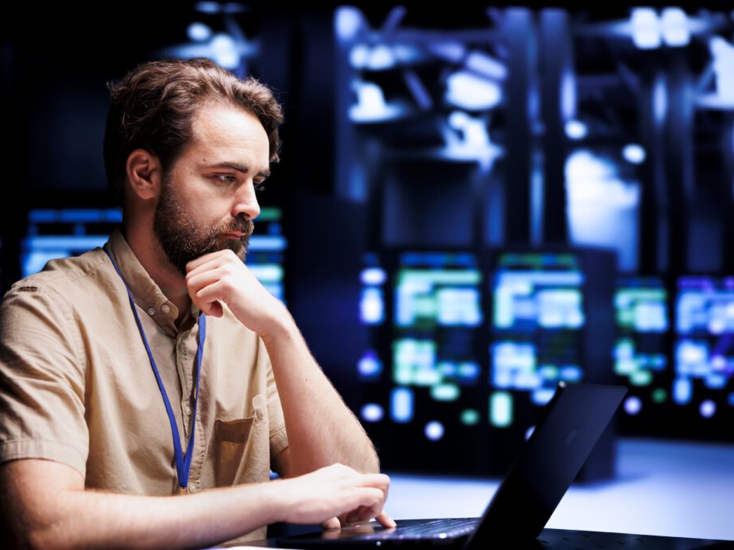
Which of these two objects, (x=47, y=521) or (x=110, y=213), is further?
(x=110, y=213)

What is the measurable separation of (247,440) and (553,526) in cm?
402

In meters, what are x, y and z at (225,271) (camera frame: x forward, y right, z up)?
(1.91, -0.27, 0.01)

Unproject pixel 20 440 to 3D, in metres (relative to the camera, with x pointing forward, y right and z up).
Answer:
(1.61, -0.55, -0.26)

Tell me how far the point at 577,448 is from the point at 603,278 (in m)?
6.23

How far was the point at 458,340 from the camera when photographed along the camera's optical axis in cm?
772

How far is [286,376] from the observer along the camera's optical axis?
1.98 metres

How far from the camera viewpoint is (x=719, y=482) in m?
7.86

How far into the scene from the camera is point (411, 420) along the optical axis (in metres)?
7.88

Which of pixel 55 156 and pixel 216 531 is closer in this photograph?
pixel 216 531

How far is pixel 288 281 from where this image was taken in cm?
508

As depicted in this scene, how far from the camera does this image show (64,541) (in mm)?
1552

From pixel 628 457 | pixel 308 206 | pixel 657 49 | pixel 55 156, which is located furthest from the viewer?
pixel 657 49

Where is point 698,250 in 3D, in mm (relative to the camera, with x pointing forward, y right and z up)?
(21507, 6961, 525)

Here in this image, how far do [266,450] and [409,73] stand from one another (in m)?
14.4

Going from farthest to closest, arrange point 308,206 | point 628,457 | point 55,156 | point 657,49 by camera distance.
point 657,49
point 628,457
point 55,156
point 308,206

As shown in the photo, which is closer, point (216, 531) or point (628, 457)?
point (216, 531)

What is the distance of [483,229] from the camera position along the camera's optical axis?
70.6 ft

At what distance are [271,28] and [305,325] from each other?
2209 mm

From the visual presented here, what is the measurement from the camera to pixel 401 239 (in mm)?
21868

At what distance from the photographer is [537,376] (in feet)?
24.8

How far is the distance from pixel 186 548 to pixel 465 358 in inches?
245

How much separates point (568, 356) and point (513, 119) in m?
2.73
